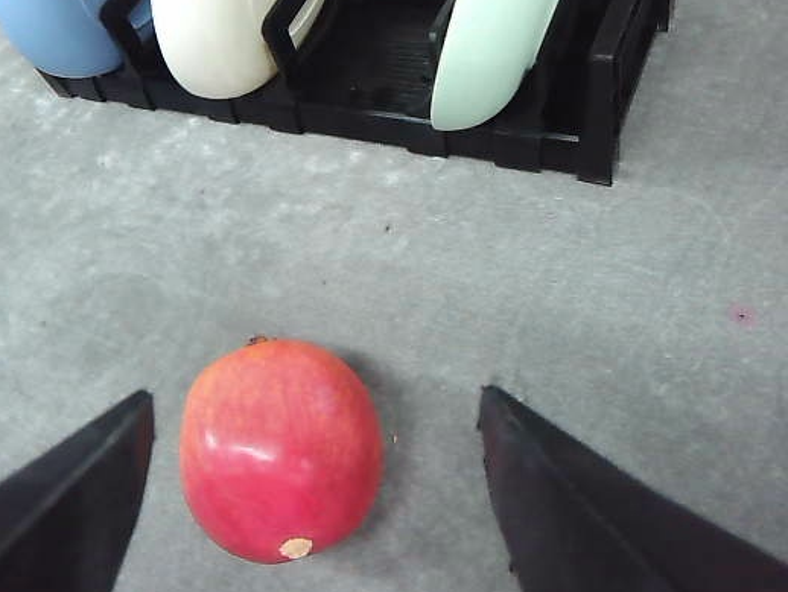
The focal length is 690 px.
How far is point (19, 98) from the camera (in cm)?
53.4
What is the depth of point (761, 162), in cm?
30.1
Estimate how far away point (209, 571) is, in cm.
28.4
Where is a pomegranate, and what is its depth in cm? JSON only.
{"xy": [279, 437], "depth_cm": 22.9}
